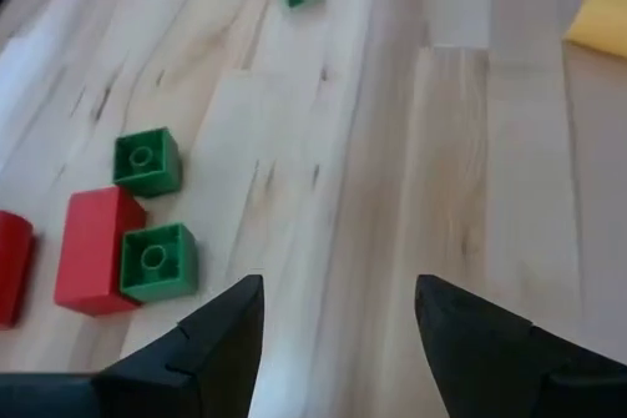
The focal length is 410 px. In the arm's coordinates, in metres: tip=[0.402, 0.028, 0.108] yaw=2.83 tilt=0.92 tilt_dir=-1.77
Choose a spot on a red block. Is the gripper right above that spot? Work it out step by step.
Red block: pixel (106, 213)
Going straight down, the gripper lands at: (354, 374)
Error right in the picture ~ -0.120 m
Error up in the picture ~ 0.076 m
Picture right, in the arm's axes = (cos(yaw), sin(yaw)) = (cos(2.83), sin(2.83)) = (-0.952, 0.307)
Picture up, in the arm's axes = (-sin(yaw), cos(yaw)) = (-0.307, -0.952)
Move = error right * picture right + error up * picture up = -0.120 * (-0.952, 0.307) + 0.076 * (-0.307, -0.952) = (0.091, -0.109) m
Target = tip + move = (0.402, 0.028) + (0.091, -0.109) = (0.493, -0.081) m
Distance to move = sqrt(0.091**2 + (-0.109)**2) = 0.142 m
Lined up (within 0.02 m)? 0.142 >= 0.02, so no
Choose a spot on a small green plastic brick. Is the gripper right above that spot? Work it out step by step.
Small green plastic brick: pixel (158, 248)
Going straight down, the gripper lands at: (354, 374)
Error right in the picture ~ -0.094 m
Error up in the picture ~ 0.059 m
Picture right, in the arm's axes = (cos(yaw), sin(yaw)) = (cos(2.83), sin(2.83)) = (-0.952, 0.307)
Picture up, in the arm's axes = (-sin(yaw), cos(yaw)) = (-0.307, -0.952)
Move = error right * picture right + error up * picture up = -0.094 * (-0.952, 0.307) + 0.059 * (-0.307, -0.952) = (0.071, -0.085) m
Target = tip + move = (0.402, 0.028) + (0.071, -0.085) = (0.473, -0.057) m
Distance to move = sqrt(0.071**2 + (-0.085)**2) = 0.111 m
Lined up (within 0.02 m)? 0.111 >= 0.02, so no
